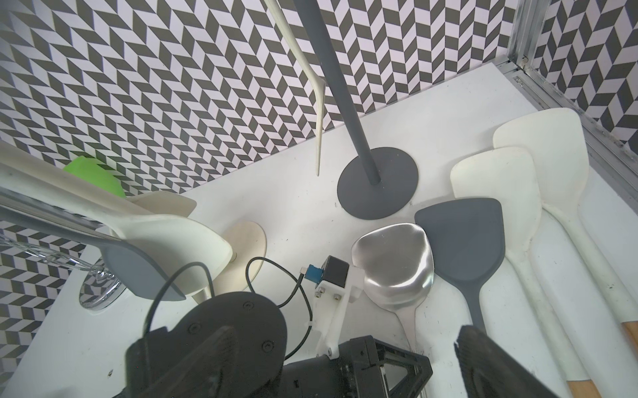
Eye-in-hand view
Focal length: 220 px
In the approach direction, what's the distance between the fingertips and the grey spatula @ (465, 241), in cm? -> 15.3 centimeters
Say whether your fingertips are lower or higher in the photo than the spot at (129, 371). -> Higher
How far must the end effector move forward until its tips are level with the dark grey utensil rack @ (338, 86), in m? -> 0.199 meters
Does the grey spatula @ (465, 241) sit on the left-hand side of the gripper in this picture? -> No
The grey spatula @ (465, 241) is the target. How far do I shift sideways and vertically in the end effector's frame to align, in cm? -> Right: 15.8 centimeters, down: 6.4 centimeters
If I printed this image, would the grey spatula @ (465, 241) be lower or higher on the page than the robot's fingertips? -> Higher
